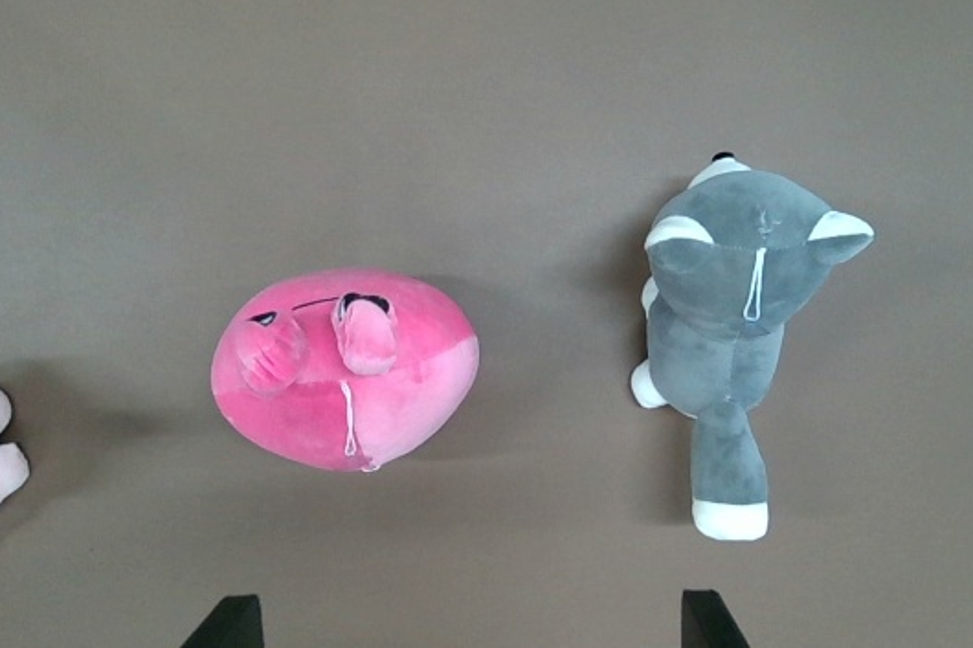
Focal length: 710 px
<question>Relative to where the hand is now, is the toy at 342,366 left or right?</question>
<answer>Left</answer>
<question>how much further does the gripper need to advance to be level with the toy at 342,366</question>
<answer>11.1 in</answer>
